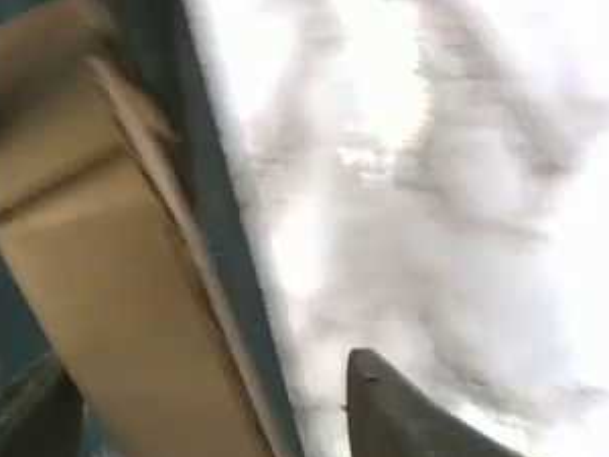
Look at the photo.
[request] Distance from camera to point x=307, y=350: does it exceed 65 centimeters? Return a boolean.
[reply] False
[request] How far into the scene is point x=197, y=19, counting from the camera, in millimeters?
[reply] 325
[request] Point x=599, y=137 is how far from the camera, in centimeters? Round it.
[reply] 27
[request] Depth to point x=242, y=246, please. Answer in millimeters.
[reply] 321
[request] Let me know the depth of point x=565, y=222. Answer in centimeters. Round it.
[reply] 27
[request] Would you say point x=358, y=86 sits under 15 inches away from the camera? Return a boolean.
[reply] True
